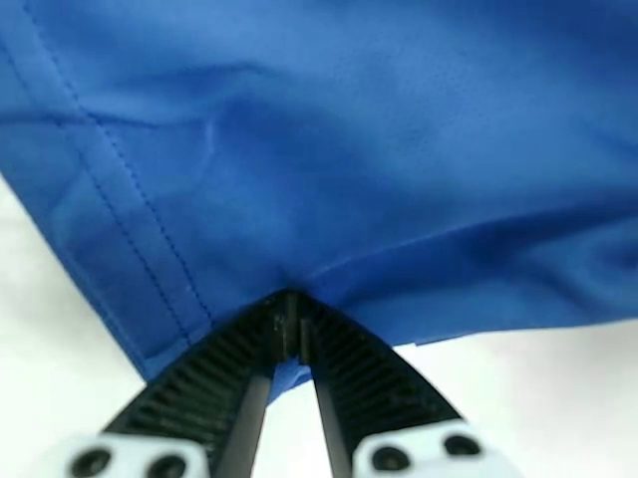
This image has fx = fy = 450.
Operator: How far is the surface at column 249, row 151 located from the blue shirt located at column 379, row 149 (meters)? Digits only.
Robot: 0.031
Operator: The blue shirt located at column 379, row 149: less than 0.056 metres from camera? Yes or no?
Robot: No
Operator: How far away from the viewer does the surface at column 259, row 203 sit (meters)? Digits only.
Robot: 0.112
